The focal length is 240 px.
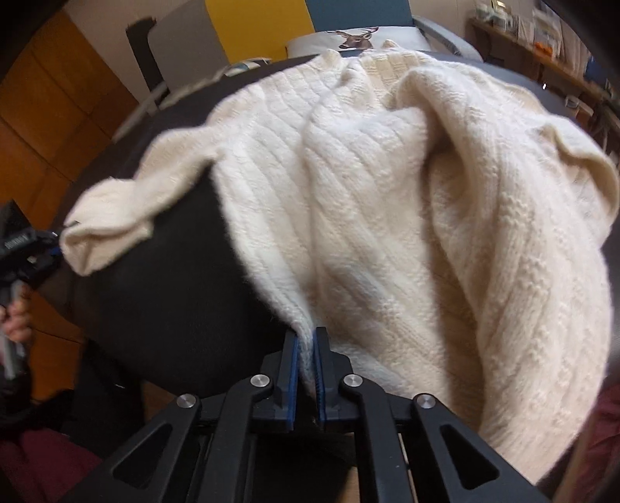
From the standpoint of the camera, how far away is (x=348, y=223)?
4.78 inches

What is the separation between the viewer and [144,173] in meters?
0.247

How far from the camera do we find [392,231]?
0.126 metres

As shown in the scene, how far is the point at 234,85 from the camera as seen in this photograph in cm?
32.5

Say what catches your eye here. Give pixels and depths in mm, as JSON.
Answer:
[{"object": "cream knitted sweater", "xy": [388, 217], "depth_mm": 126}]

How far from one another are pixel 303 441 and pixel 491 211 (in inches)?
6.04

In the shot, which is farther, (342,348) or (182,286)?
(182,286)

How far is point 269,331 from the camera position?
5.49 inches

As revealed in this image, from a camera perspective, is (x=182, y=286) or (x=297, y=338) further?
(x=182, y=286)

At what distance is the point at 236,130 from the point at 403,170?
0.595ft

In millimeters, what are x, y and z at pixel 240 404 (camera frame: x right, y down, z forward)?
(-20, 41, 63)

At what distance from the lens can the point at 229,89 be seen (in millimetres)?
321

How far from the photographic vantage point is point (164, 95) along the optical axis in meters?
0.767

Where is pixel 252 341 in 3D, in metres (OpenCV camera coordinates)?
(-0.033, 0.044, 0.140)

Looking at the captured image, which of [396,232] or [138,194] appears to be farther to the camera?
[138,194]

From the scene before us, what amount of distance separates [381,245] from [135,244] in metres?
0.249

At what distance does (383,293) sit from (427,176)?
9.0 centimetres

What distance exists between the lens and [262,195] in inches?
6.09
